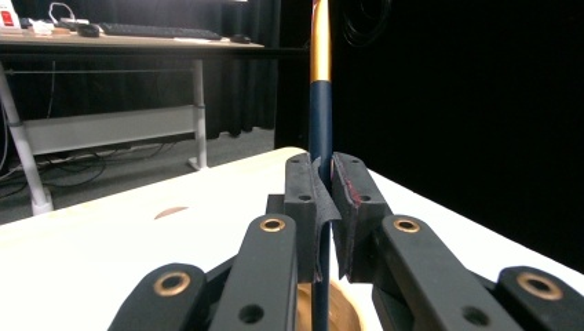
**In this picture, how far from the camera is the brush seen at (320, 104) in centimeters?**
11.9 centimetres

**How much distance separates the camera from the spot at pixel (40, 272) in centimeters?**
22.1 centimetres

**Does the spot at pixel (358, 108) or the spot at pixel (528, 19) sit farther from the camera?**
the spot at pixel (358, 108)

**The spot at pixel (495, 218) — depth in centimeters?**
92.1 centimetres

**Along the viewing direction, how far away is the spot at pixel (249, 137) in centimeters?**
225.2 centimetres

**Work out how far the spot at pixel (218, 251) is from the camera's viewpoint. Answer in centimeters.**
25.6 centimetres

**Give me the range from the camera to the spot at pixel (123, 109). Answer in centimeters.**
146.6 centimetres

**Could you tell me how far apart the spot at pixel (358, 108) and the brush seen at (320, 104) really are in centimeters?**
113.1 centimetres

